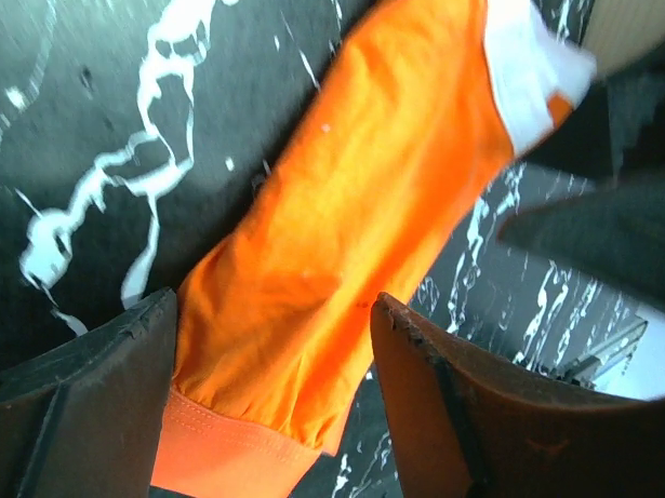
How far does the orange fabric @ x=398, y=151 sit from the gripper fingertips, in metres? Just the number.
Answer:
0.069
